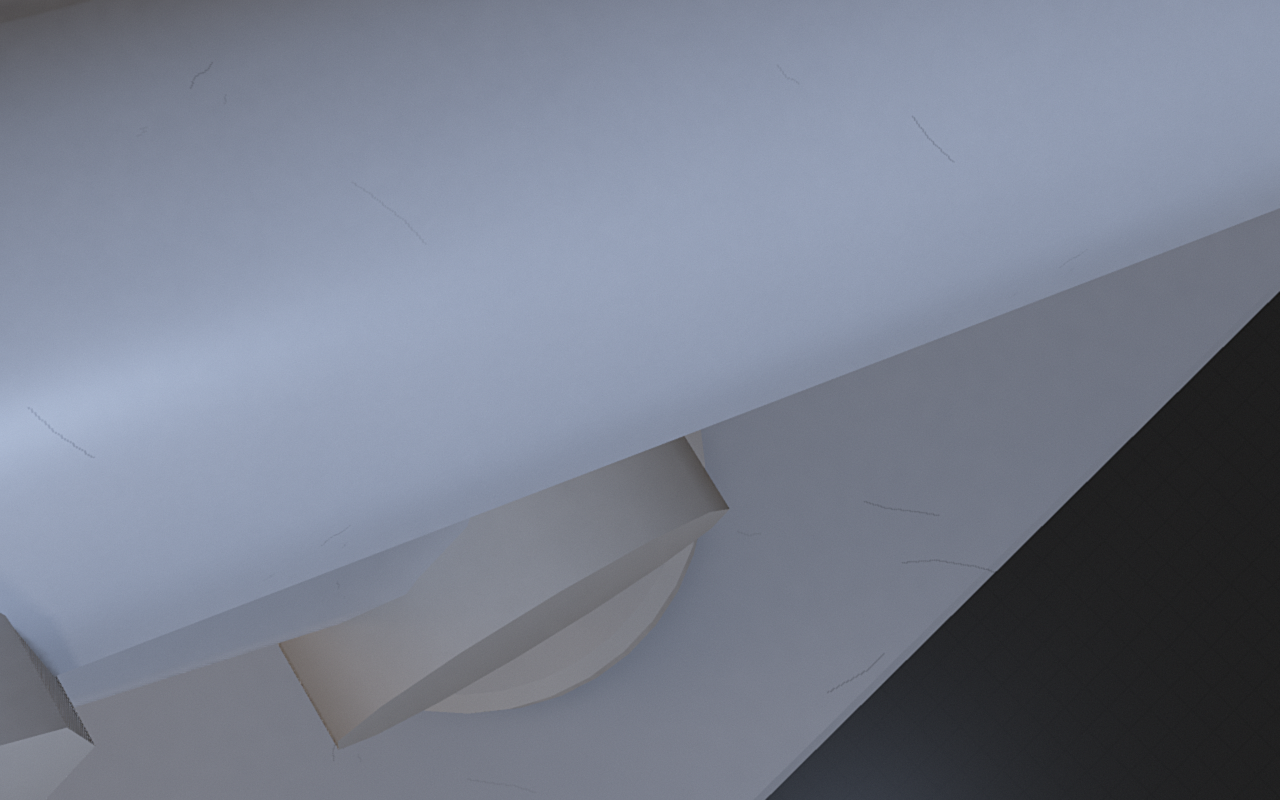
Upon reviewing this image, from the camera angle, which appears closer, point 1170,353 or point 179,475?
point 179,475

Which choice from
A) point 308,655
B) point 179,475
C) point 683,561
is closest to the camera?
point 179,475

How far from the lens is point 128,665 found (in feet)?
0.731

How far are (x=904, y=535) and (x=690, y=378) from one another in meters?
0.269

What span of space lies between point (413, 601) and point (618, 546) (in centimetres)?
3.4

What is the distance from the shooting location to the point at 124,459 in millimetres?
154

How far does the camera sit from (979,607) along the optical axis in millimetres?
1158

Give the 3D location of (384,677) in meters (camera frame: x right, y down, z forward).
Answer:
(-0.041, 0.044, 0.299)

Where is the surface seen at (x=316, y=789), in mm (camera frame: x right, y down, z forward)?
(-75, 90, 437)

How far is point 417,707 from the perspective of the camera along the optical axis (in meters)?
0.344

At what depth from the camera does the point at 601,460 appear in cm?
18.8

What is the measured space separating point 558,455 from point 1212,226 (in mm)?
85

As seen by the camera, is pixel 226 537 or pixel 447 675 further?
pixel 447 675

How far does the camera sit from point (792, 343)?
7.30 inches

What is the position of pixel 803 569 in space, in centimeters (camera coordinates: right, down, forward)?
(3.8, 4.0, 44.1)

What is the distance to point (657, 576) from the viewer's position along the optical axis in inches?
16.01

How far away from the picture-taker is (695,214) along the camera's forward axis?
6.75 inches

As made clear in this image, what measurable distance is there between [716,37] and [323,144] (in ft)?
0.125

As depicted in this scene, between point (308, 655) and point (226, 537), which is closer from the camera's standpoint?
point (226, 537)

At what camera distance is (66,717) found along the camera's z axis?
6.26 inches

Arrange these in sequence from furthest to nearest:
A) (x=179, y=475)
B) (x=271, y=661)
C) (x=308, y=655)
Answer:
(x=271, y=661) > (x=308, y=655) > (x=179, y=475)

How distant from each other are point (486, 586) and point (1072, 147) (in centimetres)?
13.6

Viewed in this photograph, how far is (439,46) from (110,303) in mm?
37
